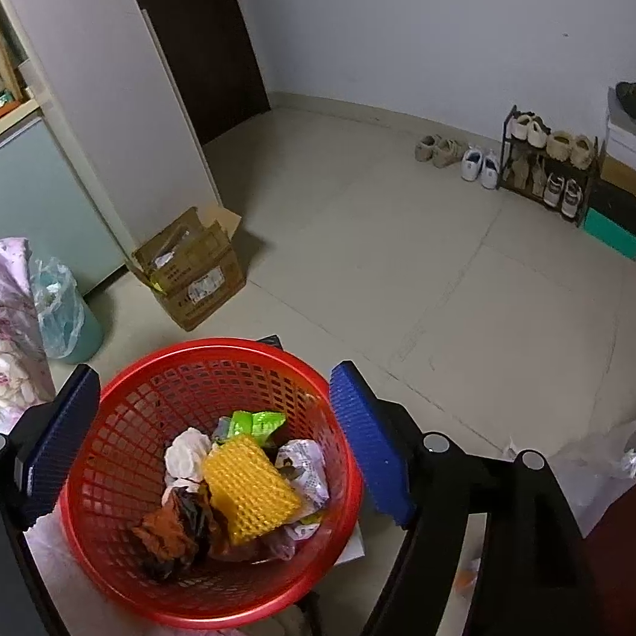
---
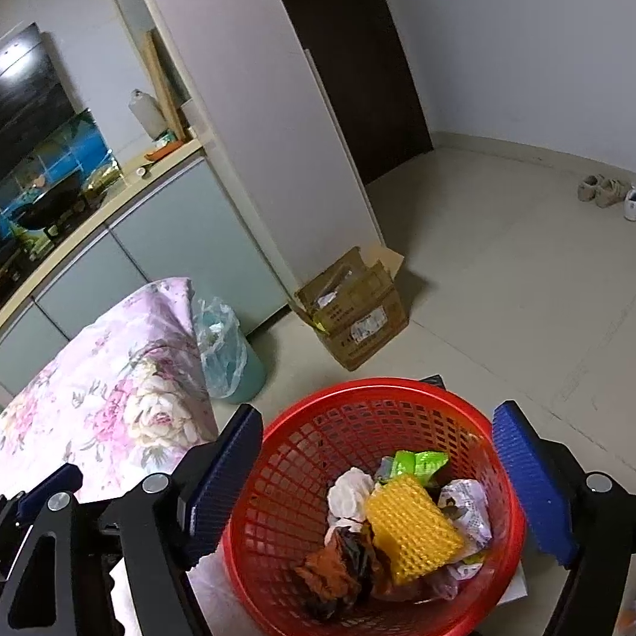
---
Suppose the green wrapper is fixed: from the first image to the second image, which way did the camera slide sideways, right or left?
left
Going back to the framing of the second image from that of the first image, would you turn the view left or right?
left
